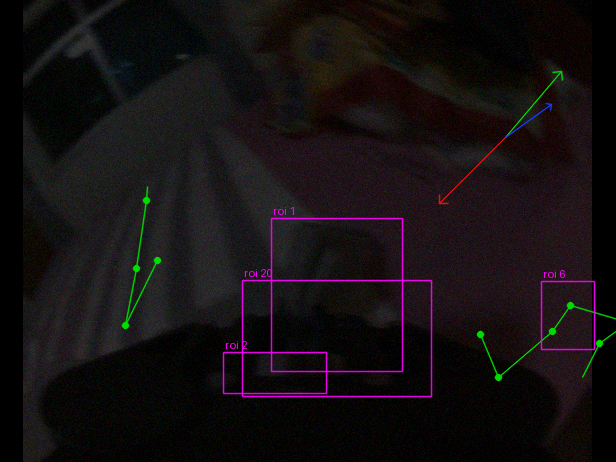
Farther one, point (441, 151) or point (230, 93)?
Point (230, 93), by depth.
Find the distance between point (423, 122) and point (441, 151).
Approximately 51 mm.
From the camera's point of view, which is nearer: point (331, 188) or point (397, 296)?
Point (397, 296), I think.
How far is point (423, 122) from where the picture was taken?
It's about 333 mm away.
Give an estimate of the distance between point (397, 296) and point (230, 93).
It's about 1959 mm.
